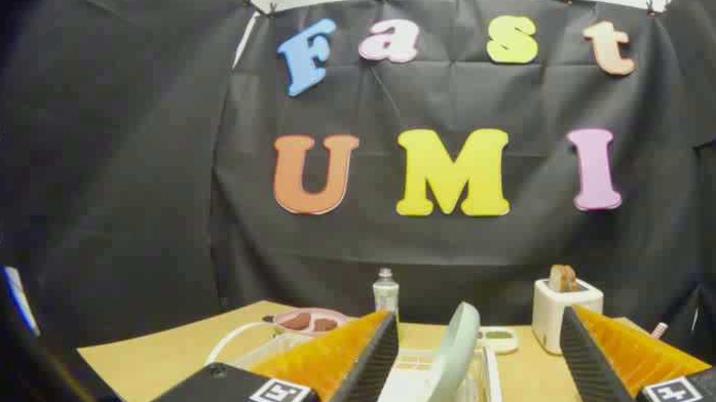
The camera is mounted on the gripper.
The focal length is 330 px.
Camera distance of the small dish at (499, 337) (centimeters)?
The small dish at (499, 337) sits about 69.2 centimeters away.
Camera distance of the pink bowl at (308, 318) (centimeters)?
The pink bowl at (308, 318) sits about 85.1 centimeters away.
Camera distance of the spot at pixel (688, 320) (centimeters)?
The spot at pixel (688, 320) sits about 63.9 centimeters away.
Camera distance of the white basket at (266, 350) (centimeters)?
The white basket at (266, 350) sits about 53.6 centimeters away.
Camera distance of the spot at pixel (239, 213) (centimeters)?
The spot at pixel (239, 213) sits about 113.1 centimeters away.
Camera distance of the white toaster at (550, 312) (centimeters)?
The white toaster at (550, 312) sits about 56.4 centimeters away.
